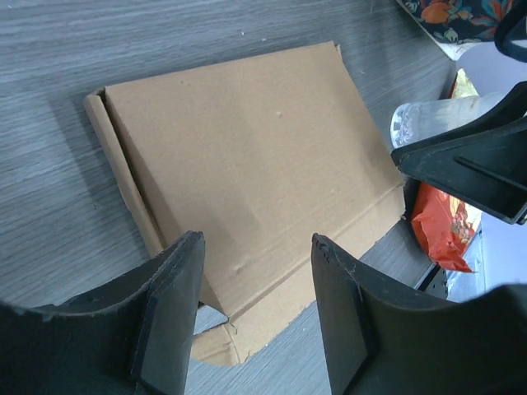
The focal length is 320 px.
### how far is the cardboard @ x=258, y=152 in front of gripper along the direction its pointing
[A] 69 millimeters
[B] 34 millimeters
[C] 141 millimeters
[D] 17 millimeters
A

